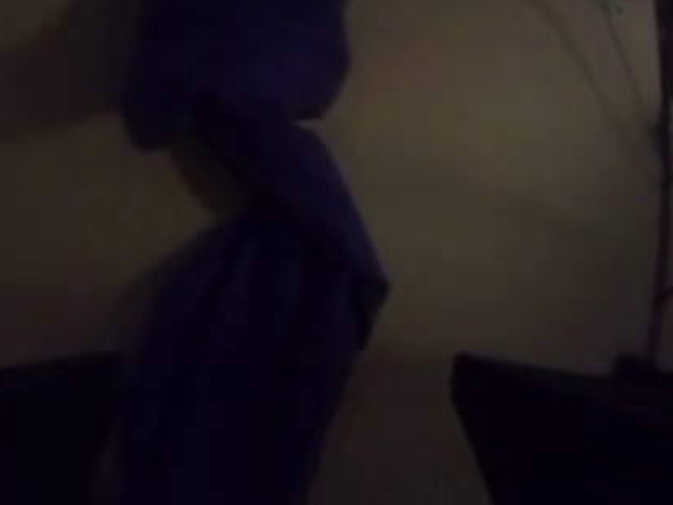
Is the surface at 250,328 or the surface at 417,267 the nearer one? Return JSON. -> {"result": "surface at 250,328"}
Tell me how far into the scene the surface at 81,155 sits, measured from the camera. [centimeters] Return JSON. -> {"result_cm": 22.4}
Is the surface at 357,84 or the surface at 70,57 the nearer one? Return JSON. -> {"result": "surface at 70,57"}
What's the range from the camera to the surface at 591,134 in centimeters? Return JSON. -> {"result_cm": 36.0}
does the surface at 586,402 exceed 3 centimetres in distance from the camera
Return JSON. -> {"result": true}
Distance, the surface at 70,57 to the surface at 250,328 in centimeters? Return JSON. -> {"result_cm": 15.0}
